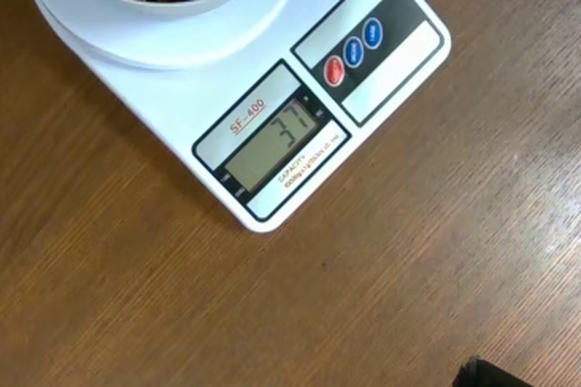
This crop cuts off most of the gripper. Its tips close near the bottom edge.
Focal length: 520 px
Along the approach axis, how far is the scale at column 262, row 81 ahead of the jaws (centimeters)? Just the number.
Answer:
19.7
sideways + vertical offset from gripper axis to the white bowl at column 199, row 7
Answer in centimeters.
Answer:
left: 0.8, up: 5.1
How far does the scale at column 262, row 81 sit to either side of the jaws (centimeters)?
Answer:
right: 2.3
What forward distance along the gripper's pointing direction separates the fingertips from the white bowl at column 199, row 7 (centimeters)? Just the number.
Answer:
15.5
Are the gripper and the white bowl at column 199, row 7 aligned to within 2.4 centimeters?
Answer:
nope
